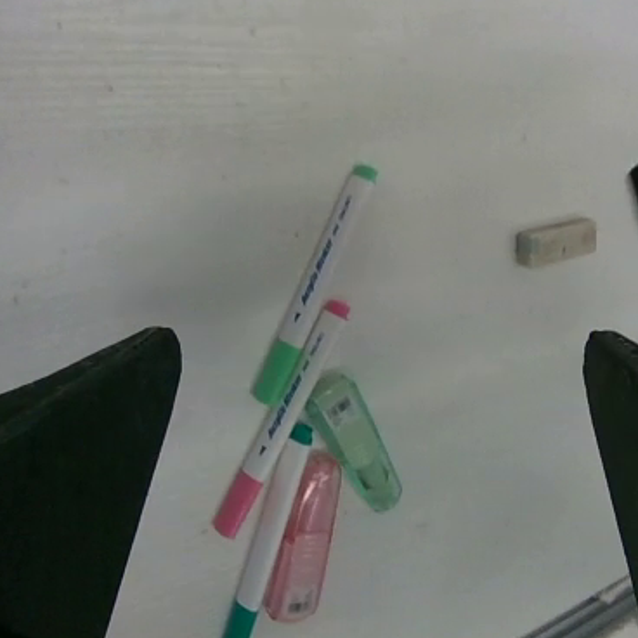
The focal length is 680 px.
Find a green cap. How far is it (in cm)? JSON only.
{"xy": [281, 361], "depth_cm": 31.9}
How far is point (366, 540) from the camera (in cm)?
36.9
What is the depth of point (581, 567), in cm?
47.5
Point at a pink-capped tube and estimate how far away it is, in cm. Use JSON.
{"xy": [292, 597], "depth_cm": 34.0}
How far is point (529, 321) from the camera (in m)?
0.407
